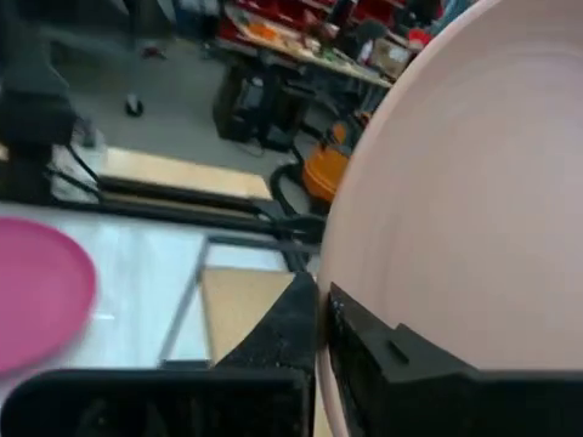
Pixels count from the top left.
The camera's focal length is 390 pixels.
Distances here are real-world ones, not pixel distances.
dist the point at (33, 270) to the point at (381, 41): 332.1 centimetres
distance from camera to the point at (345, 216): 10.5 centimetres
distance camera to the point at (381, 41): 319.9 centimetres
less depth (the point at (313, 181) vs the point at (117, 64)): the point at (313, 181)
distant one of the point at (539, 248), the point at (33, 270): the point at (33, 270)
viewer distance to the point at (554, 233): 14.3 centimetres
